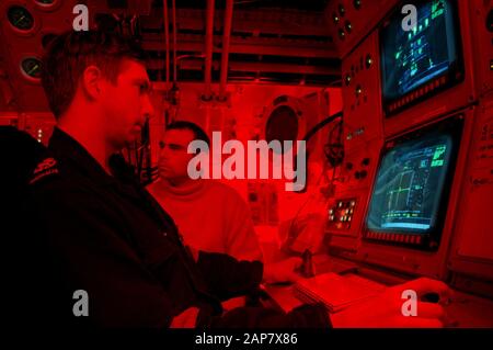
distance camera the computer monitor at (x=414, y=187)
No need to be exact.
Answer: 1236 mm
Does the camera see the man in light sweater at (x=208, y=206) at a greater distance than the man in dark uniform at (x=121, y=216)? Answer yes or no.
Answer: Yes
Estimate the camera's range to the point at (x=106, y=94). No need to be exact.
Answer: 1052 mm
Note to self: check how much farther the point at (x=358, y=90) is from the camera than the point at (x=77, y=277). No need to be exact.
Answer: 959 mm
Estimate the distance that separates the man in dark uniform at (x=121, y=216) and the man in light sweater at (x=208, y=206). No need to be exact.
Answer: 1042 mm
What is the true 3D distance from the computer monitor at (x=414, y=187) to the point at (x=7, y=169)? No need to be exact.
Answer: 986 mm
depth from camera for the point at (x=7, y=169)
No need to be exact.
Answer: 822 mm
